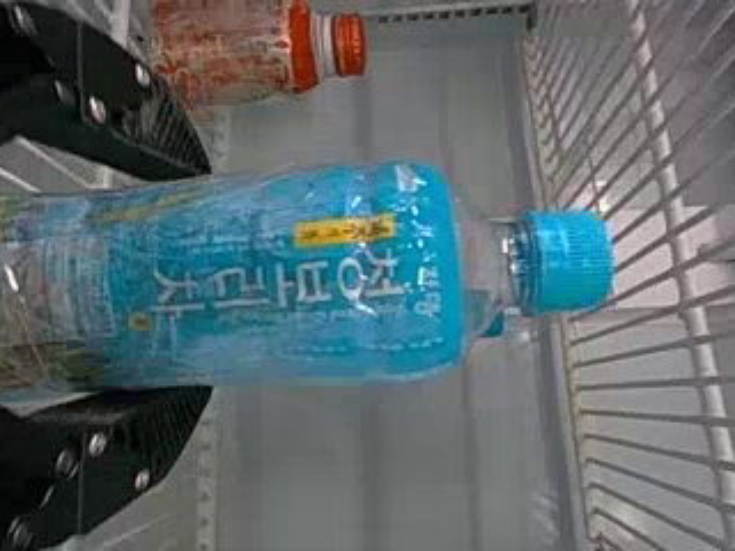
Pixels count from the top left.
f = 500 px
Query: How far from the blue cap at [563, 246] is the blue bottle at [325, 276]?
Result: Roughly 69 millimeters in a straight line.
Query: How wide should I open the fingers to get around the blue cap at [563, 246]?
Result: It's about 26 millimeters across.
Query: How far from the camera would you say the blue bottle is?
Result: It's about 120 millimeters away.
